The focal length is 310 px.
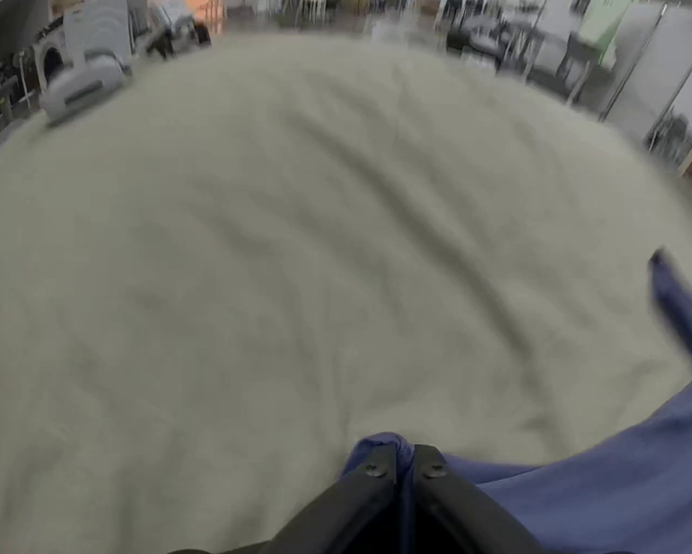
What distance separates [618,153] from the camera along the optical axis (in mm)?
481

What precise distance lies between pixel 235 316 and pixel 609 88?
4042 millimetres

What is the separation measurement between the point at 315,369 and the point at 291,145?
208 millimetres

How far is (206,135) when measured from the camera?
279 millimetres

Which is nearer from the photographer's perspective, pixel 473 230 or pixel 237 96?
pixel 473 230

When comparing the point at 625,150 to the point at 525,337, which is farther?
the point at 625,150

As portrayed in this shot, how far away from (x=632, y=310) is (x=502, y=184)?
0.174m

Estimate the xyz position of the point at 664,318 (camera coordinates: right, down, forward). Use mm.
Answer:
(312, 31, 190)

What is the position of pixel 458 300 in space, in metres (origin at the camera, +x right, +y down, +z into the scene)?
(0.068, 0.014, 0.178)

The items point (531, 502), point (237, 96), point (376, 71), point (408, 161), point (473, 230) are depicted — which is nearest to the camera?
point (531, 502)

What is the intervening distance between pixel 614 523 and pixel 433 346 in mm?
164

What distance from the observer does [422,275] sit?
0.615ft

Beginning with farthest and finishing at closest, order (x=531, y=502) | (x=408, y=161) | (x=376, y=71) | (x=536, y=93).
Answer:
(x=536, y=93)
(x=376, y=71)
(x=408, y=161)
(x=531, y=502)

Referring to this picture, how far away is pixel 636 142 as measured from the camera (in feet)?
5.423

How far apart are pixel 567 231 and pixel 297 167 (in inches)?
9.89

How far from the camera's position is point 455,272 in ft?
0.627

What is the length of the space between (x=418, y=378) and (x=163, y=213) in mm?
210

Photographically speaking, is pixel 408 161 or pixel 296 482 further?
pixel 408 161

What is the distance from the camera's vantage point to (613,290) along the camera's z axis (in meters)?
0.202

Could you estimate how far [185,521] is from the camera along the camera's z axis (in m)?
0.098

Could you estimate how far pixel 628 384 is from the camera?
0.481ft

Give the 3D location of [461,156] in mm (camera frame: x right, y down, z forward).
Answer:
(114, -128, 291)

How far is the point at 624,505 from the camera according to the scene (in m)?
0.095
